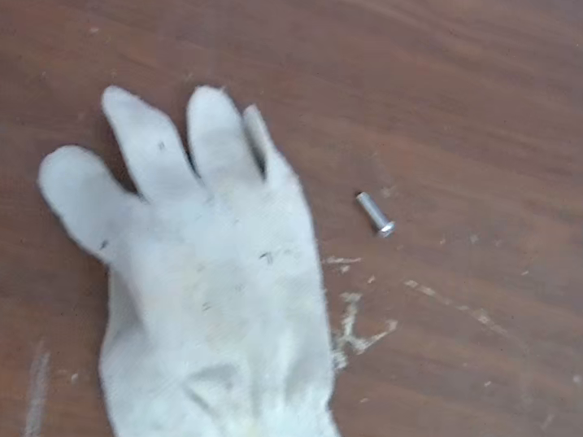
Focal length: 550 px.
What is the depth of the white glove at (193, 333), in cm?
24.2
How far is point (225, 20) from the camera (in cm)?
30.6
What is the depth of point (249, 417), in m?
0.229
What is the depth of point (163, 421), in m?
0.213
